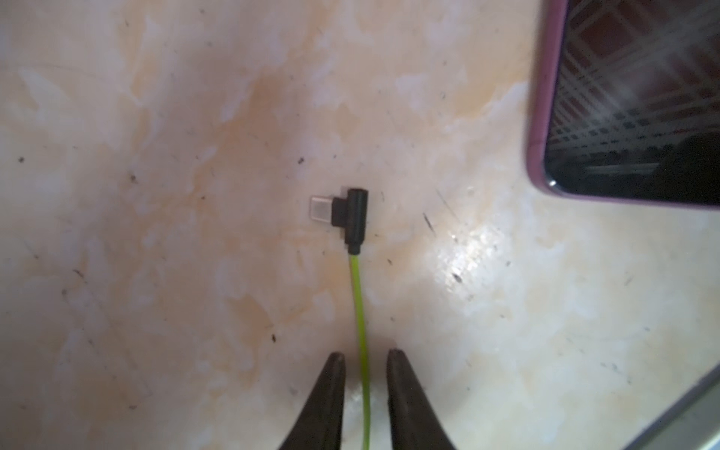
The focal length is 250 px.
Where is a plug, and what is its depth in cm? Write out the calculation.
Location: (343, 213)
Edge pixels: (311, 218), (365, 222)
Size in pixels = sqrt((365 - 311)**2 + (222 - 218)**2) = 54 px
Actual size ~ 2.0 cm
Distance = focal length * actual size / size in pixels = 250 * 2.0 / 54 = 9.3 cm
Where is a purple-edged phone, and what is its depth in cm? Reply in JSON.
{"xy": [626, 127], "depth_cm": 7.7}
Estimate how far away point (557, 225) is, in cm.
8.6
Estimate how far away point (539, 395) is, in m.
0.093
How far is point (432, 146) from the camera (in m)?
0.086
